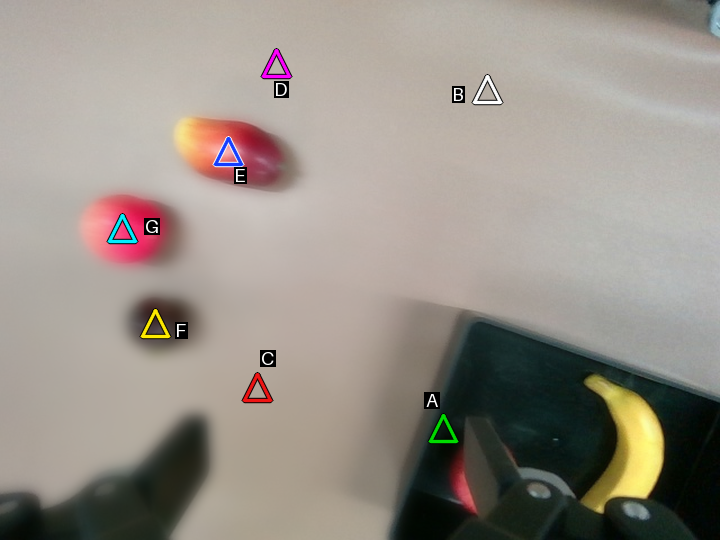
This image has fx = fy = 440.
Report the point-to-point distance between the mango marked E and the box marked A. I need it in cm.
approx. 38.6 cm
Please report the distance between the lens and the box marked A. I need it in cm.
approx. 50.5 cm
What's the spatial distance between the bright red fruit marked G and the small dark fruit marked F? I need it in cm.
approx. 10.6 cm
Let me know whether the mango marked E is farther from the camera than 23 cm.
yes
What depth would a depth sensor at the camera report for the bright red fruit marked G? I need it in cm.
approx. 45.2 cm
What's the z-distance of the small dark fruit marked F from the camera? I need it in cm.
approx. 47.4 cm
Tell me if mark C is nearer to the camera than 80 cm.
yes
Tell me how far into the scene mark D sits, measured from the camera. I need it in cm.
approx. 48.5 cm
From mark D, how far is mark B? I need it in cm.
approx. 23.5 cm
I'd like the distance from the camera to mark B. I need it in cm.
approx. 46.6 cm
